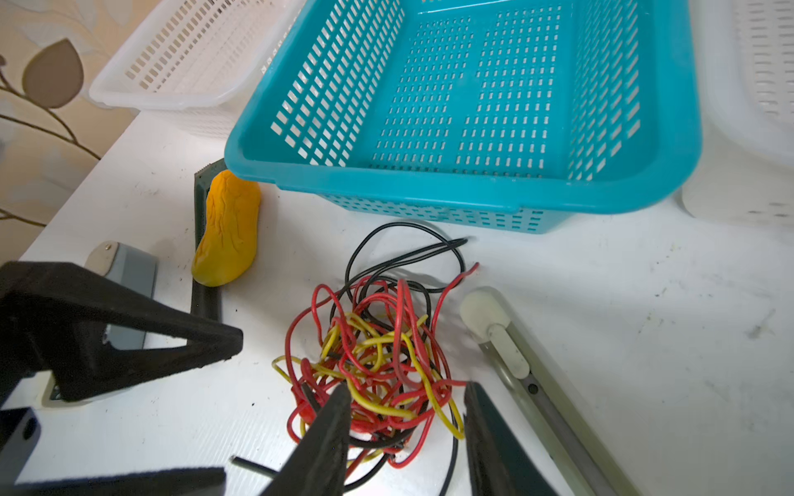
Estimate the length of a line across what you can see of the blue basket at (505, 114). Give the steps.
Real span ~ 25.9 cm
Edges: (241, 116), (699, 116)
Span in pixels = 699 - 241 = 458 px
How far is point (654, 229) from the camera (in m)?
0.195
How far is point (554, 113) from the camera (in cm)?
25.0
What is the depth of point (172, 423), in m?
0.241
